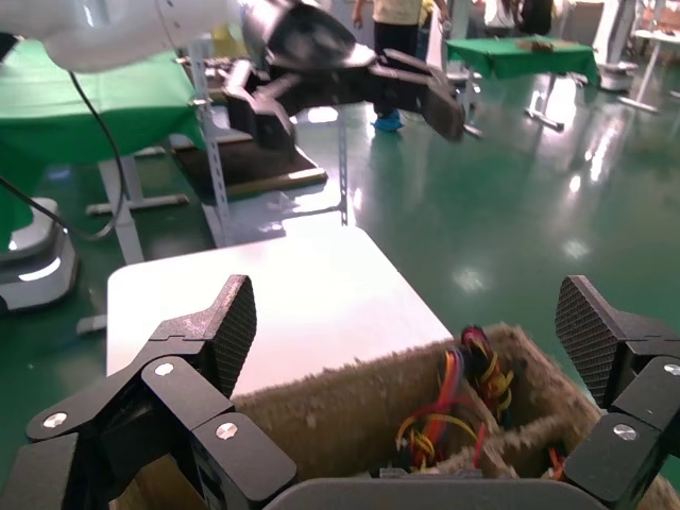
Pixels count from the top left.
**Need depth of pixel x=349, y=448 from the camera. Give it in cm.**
about 44.6 cm

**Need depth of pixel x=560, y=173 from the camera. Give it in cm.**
about 247.5 cm

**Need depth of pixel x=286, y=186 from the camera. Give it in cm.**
about 172.2 cm

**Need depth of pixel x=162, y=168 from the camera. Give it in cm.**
about 263.4 cm

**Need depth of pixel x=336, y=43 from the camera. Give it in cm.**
about 33.5 cm

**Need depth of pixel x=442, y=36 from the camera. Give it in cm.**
about 315.7 cm

